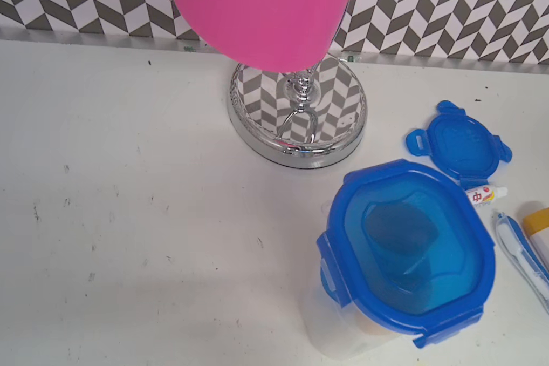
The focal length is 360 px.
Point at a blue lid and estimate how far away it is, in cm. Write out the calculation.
Location: (405, 244)
Opposite edges: (331, 207), (489, 292)
Span in pixels = √((489 − 331)² + (292 − 207)²) = 179 px
True span ≈ 8.4 cm
Depth = focal length × true span ÷ span in pixels = 360 × 8.4 ÷ 179 = 16.9 cm
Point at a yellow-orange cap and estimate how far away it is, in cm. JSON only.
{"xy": [541, 219], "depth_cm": 36.8}
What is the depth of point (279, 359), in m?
0.282
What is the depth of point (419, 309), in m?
0.166
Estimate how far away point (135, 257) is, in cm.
29.5
